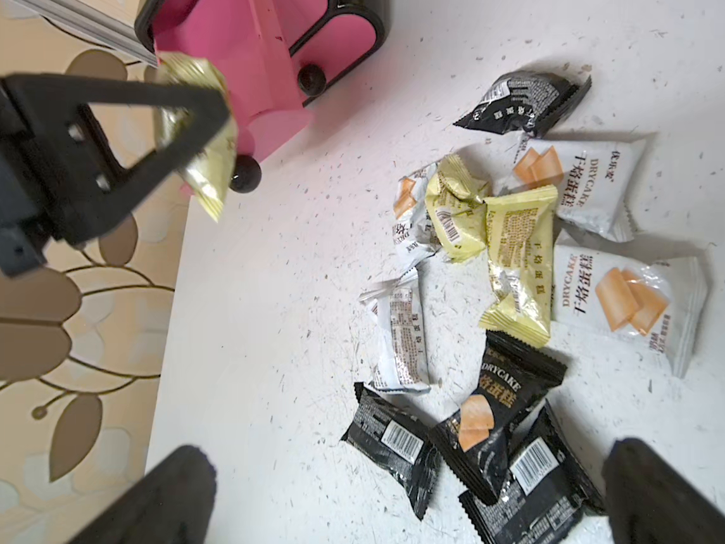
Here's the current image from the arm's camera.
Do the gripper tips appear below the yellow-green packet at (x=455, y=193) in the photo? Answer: Yes
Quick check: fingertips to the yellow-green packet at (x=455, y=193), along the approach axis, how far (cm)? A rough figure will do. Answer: ~22 cm
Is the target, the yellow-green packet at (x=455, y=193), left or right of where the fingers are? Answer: Right
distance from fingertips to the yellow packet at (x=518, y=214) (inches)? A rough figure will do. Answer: ~7 in
